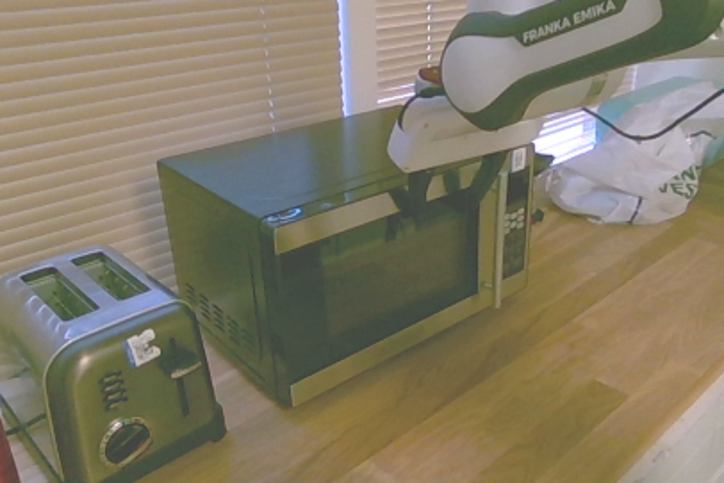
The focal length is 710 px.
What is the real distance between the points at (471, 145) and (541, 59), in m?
0.26
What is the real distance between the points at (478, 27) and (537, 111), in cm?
8.8
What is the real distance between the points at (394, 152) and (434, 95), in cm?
7.5
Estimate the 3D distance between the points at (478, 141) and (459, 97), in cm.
20.2
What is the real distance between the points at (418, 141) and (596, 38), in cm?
27.4
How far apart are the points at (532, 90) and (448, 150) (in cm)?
23.3
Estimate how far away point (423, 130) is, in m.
0.73
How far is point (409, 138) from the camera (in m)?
0.73
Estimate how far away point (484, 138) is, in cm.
79.5
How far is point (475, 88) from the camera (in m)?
0.58
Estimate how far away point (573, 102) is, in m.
0.62
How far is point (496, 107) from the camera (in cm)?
57.8
